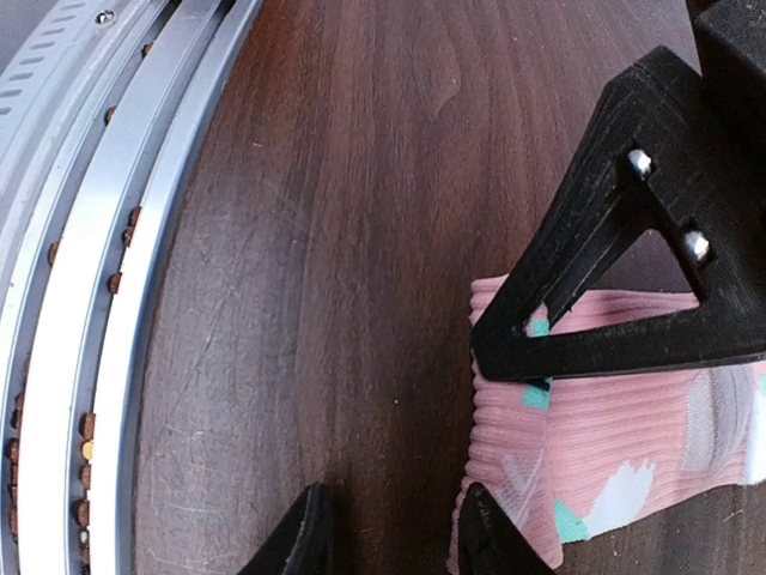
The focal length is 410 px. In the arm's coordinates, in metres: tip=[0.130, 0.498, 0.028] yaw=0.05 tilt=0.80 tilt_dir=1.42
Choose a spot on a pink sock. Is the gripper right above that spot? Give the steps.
Pink sock: at (578, 460)
Where the gripper would land: (385, 494)
Gap right in the image: about 0.059 m
Gap up in the image: about 0.006 m
Image right, in the arm's axes = (cos(yaw), sin(yaw)) = (cos(0.05), sin(0.05)) = (0.999, 0.050)
Image up, in the arm's axes = (-sin(yaw), cos(yaw)) = (-0.050, 0.999)
Move = gap right * image right + gap up * image up = 0.059 * (0.999, 0.050) + 0.006 * (-0.050, 0.999) = (0.059, 0.009) m
New position = tip + move = (0.130, 0.498) + (0.059, 0.009) = (0.189, 0.507) m
Length of the move = sqrt(0.059^2 + 0.009^2) = 0.060 m
Lined up (within 0.02 m)? 0.060 >= 0.02, so no
